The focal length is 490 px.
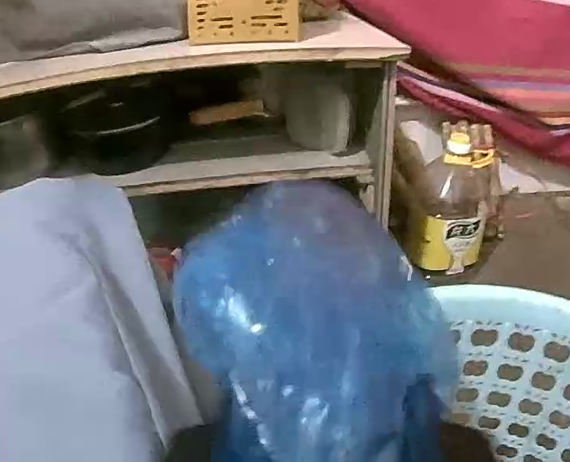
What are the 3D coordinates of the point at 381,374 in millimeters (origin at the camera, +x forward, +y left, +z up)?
(99, -20, -30)

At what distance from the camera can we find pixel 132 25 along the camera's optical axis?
0.65 m

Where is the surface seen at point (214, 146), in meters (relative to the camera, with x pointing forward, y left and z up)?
(0.800, 0.118, 0.140)

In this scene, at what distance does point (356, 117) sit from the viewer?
735 mm

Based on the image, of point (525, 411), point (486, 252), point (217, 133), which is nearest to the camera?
point (525, 411)

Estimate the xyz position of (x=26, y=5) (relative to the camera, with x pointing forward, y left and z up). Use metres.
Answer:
(0.646, 0.418, 0.363)

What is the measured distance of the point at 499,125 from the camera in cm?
112.4

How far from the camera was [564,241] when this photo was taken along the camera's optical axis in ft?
3.88

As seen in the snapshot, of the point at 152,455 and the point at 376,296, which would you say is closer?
the point at 376,296

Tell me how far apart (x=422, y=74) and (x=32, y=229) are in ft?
3.04

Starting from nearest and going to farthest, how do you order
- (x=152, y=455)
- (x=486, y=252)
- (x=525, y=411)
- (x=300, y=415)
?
(x=300, y=415) < (x=152, y=455) < (x=525, y=411) < (x=486, y=252)

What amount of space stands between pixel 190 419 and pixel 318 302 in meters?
0.18

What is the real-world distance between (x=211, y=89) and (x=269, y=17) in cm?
21.7

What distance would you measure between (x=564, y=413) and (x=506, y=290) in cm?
9.6

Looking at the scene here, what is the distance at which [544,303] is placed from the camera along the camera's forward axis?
0.25m

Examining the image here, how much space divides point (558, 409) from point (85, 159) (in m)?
0.74

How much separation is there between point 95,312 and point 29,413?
0.261 feet

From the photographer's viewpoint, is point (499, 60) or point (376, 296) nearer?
point (376, 296)

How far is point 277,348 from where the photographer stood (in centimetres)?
9.8

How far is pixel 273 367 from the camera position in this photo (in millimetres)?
97

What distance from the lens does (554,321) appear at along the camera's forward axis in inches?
9.65

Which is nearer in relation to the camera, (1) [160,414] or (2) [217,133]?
(1) [160,414]

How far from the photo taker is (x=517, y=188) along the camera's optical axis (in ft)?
4.29
